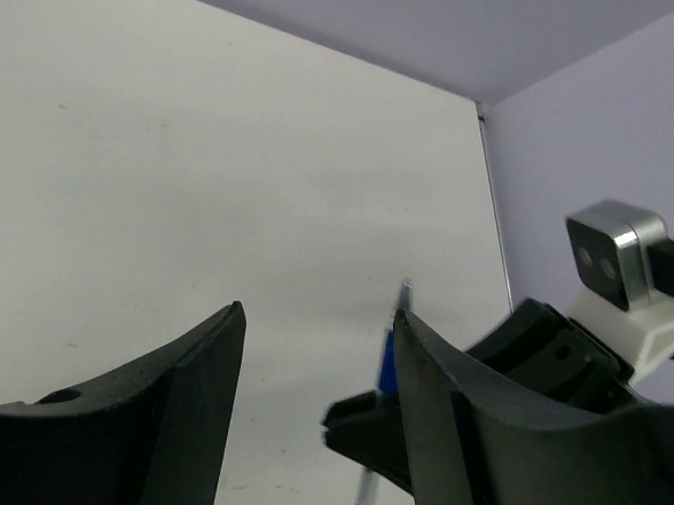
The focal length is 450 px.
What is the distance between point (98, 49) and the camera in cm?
39.6

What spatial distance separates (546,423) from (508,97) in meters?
0.833

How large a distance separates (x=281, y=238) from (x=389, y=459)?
1.001 ft

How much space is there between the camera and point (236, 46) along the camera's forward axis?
48.8 cm

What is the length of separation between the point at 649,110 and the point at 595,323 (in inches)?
22.39

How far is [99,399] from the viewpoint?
0.232ft

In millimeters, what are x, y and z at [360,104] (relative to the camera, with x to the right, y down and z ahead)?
(31, -193, 591)

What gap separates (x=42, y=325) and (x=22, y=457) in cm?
33.8

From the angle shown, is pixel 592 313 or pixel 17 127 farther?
pixel 17 127

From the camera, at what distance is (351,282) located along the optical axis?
1.713 feet

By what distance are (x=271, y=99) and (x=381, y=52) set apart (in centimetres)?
20.1

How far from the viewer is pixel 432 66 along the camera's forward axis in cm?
66.5

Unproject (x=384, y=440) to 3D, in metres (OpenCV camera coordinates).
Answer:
(0.022, 0.085, 0.201)

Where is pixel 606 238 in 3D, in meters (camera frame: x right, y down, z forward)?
(0.115, -0.006, 0.190)

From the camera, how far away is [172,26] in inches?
17.54

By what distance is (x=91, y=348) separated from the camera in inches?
13.66

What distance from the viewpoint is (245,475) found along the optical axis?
1.315ft

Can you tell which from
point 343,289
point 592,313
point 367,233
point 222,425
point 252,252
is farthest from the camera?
point 367,233

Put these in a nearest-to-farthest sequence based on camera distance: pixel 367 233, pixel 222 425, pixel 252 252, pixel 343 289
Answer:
pixel 222 425, pixel 252 252, pixel 343 289, pixel 367 233

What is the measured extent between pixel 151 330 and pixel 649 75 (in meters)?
0.714

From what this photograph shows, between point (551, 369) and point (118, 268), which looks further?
point (118, 268)

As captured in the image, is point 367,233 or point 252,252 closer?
point 252,252

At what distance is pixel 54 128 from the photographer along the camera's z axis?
0.362m
